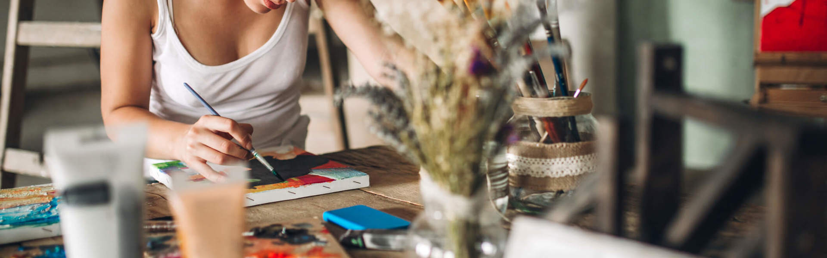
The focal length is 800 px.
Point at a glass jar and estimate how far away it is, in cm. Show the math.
Position in the image: (549, 150)
Endpoints: (526, 212), (569, 96)
Size in pixels = sqrt((569 - 526)**2 + (212 - 96)**2) = 124 px
Actual size ~ 15.6 cm
Distance from the camera = focal length * actual size / size in pixels = 800 * 15.6 / 124 = 100.6 cm
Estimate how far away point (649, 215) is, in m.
0.700
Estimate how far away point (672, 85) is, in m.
0.696
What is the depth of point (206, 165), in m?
1.218
